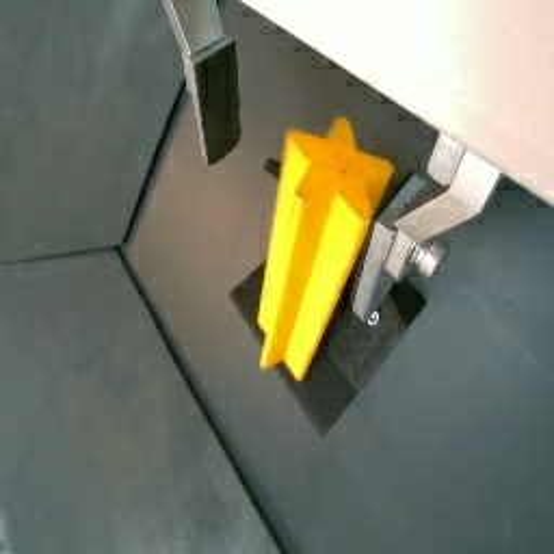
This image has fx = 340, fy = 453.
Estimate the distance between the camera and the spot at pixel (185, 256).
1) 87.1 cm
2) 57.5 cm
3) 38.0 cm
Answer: 3
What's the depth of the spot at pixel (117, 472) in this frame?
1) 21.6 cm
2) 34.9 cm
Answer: 2
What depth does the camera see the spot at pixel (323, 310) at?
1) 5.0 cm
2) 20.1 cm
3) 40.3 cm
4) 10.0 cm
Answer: 2
